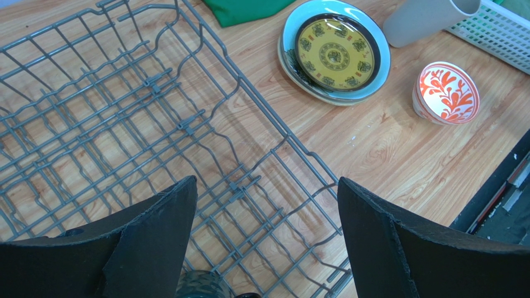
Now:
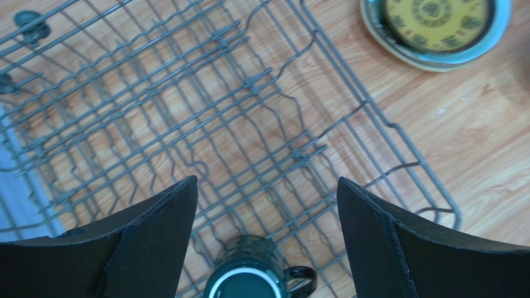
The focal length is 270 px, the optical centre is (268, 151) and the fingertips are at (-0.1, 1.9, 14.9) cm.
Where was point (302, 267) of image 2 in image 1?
[248, 294]
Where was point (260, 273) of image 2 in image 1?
out of view
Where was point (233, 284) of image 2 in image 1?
out of view
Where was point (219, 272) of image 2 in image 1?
out of view
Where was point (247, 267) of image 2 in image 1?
out of view
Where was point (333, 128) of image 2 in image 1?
[264, 160]
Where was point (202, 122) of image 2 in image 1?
[139, 165]
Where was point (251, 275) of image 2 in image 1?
out of view
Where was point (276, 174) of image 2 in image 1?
[216, 208]
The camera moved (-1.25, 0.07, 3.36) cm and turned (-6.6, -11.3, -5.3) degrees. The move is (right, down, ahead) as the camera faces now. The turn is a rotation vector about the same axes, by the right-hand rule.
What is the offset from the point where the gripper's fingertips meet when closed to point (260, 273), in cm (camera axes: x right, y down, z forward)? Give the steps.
In image 1: out of view, so can't triangulate
Estimated depth ≈ 25.1 cm
Right of the camera ≈ -0.8 cm
Down from the camera ≈ 11.5 cm
From the fingertips = (right, down, depth) − fingertips = (-0.8, 11.5, 25.1) − (-0.1, 1.9, 14.9) = (-0.7, 9.6, 10.2) cm
Between the fingers? no
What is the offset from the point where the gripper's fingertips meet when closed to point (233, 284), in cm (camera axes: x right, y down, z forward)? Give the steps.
In image 1: out of view, so can't triangulate
Estimated depth ≈ 25.1 cm
Right of the camera = (x − centre x) × depth ÷ focal length = (233 − 268) × 25.1 ÷ 270 = -3.3 cm
Down from the camera = (y − centre y) × depth ÷ focal length = (284 − 151) × 25.1 ÷ 270 = 12.4 cm
From the fingertips = (right, down, depth) − fingertips = (-3.3, 12.4, 25.1) − (-0.1, 1.9, 14.9) = (-3.2, 10.5, 10.2) cm
Between the fingers? no
